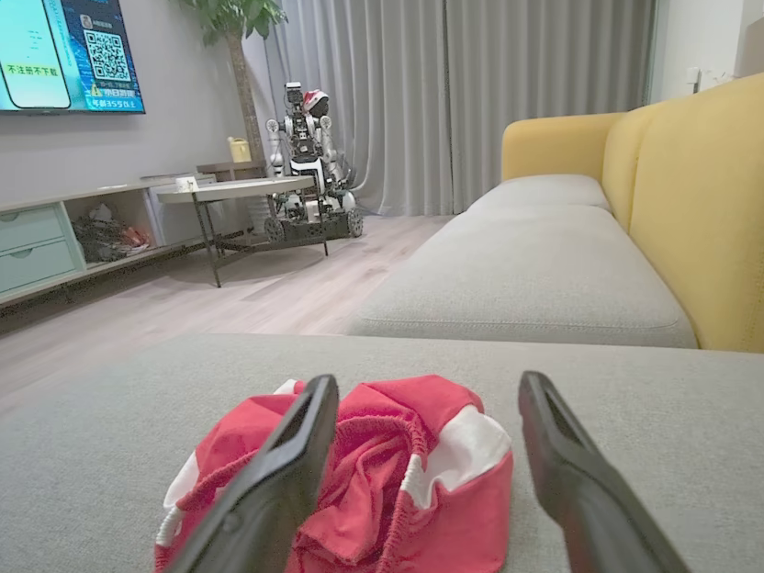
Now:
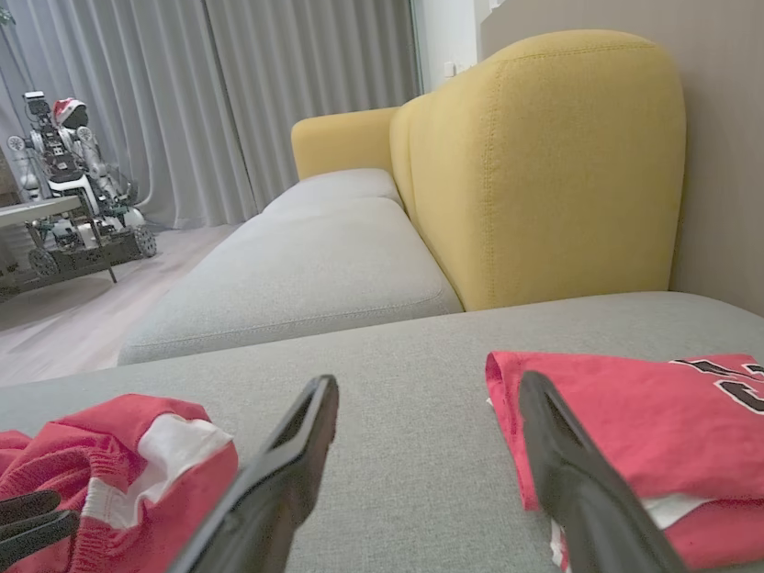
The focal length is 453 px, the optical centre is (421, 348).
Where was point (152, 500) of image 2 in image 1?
[447, 488]
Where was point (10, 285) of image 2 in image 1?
[248, 244]
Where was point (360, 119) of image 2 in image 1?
[576, 124]
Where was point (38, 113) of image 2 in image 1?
[293, 101]
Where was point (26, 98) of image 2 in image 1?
[286, 88]
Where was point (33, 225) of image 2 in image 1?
[273, 197]
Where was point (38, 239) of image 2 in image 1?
[273, 209]
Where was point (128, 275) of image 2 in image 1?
[337, 250]
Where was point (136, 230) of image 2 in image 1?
[349, 212]
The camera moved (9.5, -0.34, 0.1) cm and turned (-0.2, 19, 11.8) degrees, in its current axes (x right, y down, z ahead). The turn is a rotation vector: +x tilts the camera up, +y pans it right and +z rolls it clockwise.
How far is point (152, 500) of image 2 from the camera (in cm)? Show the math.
In image 1: (447, 488)
Lens distortion: small
Without the rotation = (447, 488) rotated by (0.2, -19, -11.8) degrees = (324, 497)
Parallax in x = 324 - 152 = 172 px
Pixels from centre = 324 - 421 = -97 px
Depth = (focal length * move right - pixels from centre * move ahead) / parallax = (453 * 9.5 - (-97) * 0.1) / 172 = (4303.5 - (-9.7)) / 172 = 4313.2 / 172 = 25.1 cm
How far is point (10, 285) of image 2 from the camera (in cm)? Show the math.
In image 1: (248, 244)
Lens distortion: too large to triangulate
Depth by eye ≈ 241.3 cm
